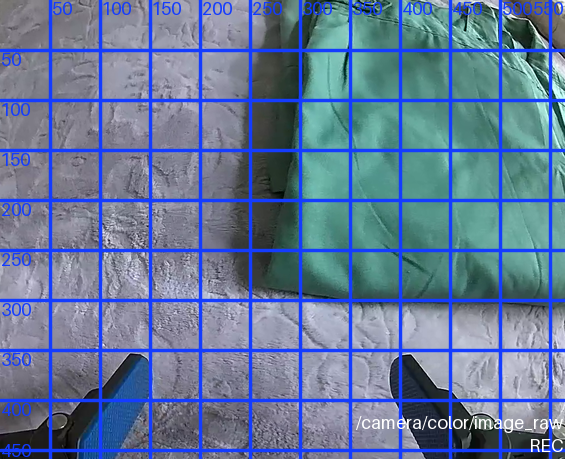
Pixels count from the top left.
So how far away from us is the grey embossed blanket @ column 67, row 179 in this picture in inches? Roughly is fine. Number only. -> 7
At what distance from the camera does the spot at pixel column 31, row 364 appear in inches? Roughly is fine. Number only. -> 5
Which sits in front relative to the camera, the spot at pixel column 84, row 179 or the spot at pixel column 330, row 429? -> spot at pixel column 330, row 429
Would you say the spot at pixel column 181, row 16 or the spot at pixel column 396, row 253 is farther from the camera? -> spot at pixel column 181, row 16
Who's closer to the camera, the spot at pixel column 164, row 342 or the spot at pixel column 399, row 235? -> spot at pixel column 164, row 342
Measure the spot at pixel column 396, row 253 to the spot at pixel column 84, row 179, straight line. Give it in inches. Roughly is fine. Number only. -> 8
